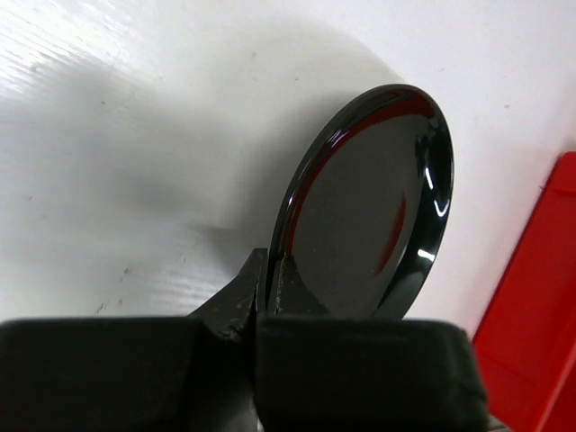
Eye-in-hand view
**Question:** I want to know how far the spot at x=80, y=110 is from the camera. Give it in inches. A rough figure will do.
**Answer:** 5in

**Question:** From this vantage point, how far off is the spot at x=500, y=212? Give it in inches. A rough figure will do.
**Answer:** 13in

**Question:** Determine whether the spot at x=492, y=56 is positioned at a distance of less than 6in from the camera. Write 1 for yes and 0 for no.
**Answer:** 0

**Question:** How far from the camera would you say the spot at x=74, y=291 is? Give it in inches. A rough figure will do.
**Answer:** 6in

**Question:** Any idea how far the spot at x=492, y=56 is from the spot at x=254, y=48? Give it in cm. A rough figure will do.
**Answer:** 19cm

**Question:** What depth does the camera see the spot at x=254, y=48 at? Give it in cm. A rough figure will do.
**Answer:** 16cm

